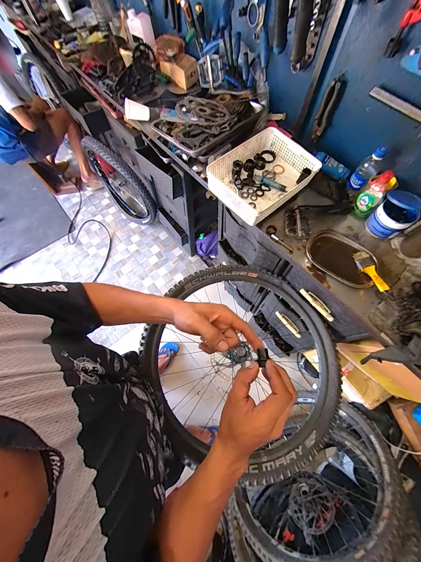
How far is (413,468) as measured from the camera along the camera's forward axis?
870 mm

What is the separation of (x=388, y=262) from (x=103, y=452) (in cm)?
85.4

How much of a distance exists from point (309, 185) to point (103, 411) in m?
0.904

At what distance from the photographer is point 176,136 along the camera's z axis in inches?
29.56

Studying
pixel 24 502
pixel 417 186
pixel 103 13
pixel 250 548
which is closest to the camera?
pixel 24 502

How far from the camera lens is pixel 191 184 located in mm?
1035

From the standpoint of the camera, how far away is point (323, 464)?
109.9cm

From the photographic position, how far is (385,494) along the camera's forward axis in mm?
689

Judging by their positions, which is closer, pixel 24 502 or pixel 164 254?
pixel 24 502

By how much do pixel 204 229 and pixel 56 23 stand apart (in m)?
1.509

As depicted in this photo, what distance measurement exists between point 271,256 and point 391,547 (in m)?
0.922

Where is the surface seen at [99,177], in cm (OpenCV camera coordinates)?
(-90.6, -84.3, 170.4)

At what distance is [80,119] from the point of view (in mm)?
1263

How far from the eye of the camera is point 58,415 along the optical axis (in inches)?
7.94

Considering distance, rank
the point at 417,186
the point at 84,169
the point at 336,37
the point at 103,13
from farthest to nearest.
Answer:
1. the point at 84,169
2. the point at 103,13
3. the point at 417,186
4. the point at 336,37

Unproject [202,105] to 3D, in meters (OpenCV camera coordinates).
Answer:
(-0.031, -0.674, 0.802)

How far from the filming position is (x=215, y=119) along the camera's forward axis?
2.501 feet

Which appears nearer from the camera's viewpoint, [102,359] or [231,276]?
[102,359]

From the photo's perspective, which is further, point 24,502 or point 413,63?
point 413,63

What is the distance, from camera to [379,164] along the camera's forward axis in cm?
67.9

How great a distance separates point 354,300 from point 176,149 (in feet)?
2.856

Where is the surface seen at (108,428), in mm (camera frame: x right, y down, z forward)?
(-122, 177, 251)

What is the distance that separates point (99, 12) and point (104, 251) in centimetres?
138.3
